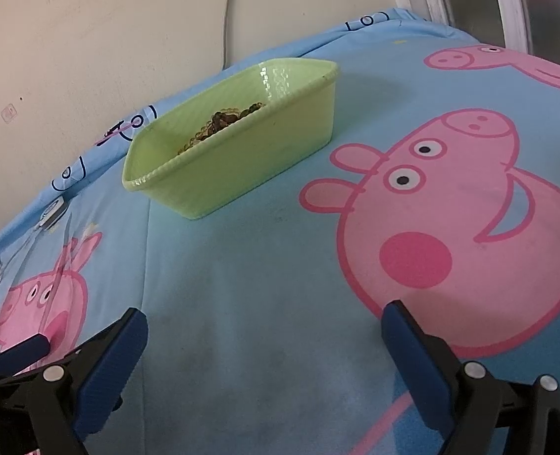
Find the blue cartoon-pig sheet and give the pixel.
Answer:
(261,310)

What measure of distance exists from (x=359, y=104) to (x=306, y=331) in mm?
210

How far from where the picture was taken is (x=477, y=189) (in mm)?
141

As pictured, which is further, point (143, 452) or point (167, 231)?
point (167, 231)

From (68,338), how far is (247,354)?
0.506ft

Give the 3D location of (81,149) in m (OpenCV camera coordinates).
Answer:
(-0.351, -0.140, 0.447)

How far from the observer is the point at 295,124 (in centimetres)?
19.3

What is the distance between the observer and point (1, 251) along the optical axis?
0.436 meters

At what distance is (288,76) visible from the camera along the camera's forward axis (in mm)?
272

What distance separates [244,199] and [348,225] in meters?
0.084

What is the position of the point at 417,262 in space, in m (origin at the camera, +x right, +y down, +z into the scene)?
(0.063, 0.016, 0.129)

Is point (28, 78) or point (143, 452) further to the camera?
point (28, 78)

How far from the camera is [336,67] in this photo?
18.9 centimetres

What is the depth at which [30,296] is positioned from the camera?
0.828 ft

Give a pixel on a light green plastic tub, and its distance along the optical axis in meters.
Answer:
[241,157], 0.191 meters

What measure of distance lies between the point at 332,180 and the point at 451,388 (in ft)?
0.489

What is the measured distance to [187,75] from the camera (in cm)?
44.6

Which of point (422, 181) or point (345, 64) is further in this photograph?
point (345, 64)

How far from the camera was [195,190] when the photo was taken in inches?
7.66
